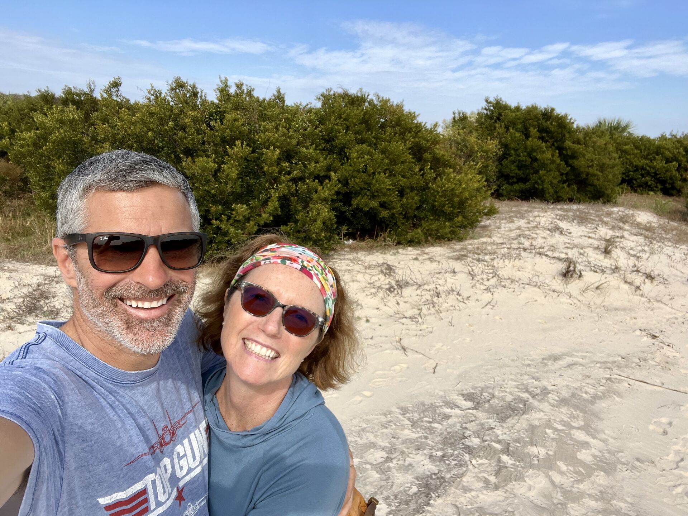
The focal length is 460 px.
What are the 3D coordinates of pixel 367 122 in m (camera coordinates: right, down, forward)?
(0.48, -2.74, 9.30)

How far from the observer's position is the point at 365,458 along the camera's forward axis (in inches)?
135

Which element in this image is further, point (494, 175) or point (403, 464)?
point (494, 175)

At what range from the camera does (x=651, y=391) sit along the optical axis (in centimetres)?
453

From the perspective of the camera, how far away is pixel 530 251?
895 centimetres

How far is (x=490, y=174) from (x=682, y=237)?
236 inches

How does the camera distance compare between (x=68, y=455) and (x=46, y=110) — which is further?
(x=46, y=110)

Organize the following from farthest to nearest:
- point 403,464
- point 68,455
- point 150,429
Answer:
point 403,464 → point 150,429 → point 68,455

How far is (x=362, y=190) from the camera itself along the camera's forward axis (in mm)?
8719

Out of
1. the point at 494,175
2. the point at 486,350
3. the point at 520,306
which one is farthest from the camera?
the point at 494,175

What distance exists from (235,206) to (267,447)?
19.4 feet

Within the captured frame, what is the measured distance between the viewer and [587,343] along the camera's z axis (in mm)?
5617

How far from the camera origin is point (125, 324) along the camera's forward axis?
4.57 feet

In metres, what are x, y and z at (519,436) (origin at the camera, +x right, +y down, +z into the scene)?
(1.40, 1.43, 3.70)

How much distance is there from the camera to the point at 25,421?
41.1 inches

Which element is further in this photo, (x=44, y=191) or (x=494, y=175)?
(x=494, y=175)

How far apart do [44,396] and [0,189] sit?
13.2m

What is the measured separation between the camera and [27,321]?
5.14 metres

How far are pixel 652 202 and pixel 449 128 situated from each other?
835 cm

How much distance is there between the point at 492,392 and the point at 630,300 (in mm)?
4038

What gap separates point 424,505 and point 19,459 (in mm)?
2592

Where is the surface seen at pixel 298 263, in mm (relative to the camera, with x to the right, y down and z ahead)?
(-167, 22, 1687)

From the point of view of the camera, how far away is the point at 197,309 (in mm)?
2131
